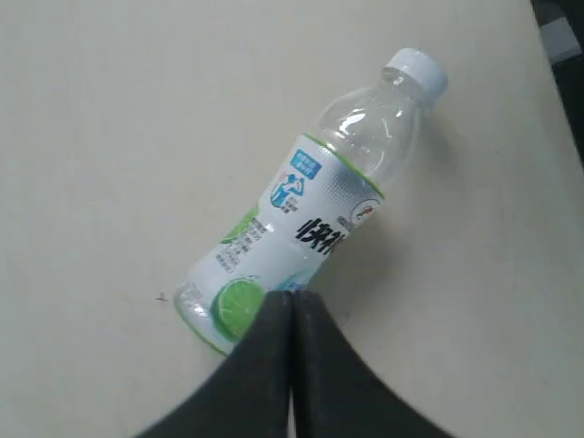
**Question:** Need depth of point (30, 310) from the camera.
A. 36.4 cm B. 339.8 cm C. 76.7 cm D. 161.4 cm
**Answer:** A

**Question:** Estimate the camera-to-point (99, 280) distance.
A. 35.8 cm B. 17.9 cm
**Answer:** A

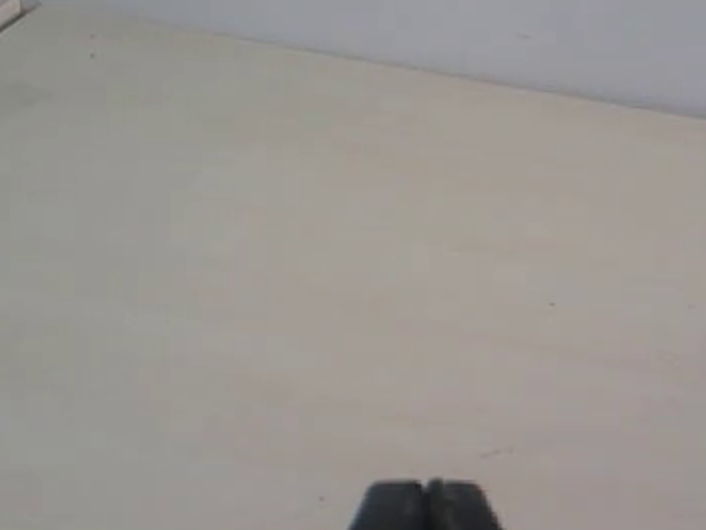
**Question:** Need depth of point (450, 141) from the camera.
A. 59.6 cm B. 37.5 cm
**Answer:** A

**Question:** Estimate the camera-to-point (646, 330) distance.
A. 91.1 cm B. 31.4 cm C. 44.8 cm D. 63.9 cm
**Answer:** C

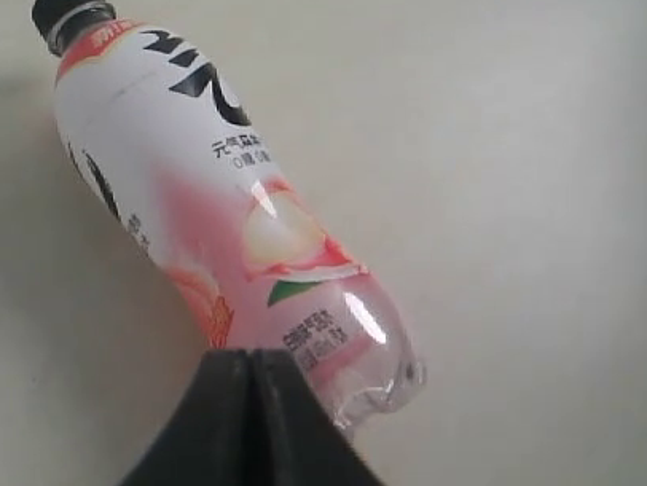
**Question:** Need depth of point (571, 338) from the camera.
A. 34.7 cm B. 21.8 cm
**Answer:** A

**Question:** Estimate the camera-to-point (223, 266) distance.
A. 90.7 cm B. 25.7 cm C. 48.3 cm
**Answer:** B

